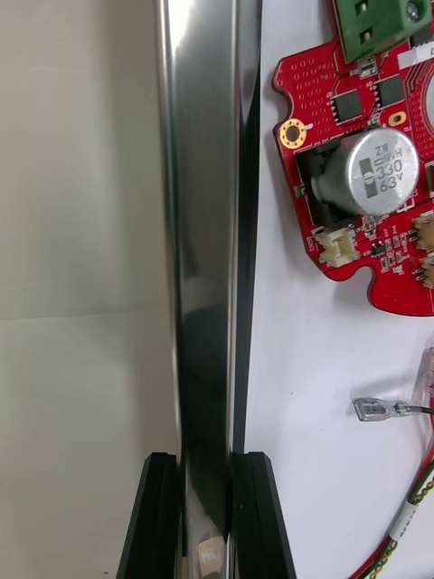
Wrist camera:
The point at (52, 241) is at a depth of 10cm.
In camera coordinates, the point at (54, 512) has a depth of 14cm.
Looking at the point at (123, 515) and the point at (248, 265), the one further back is the point at (123, 515).
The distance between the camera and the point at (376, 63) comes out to 9cm.
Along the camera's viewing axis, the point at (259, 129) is 9cm out.
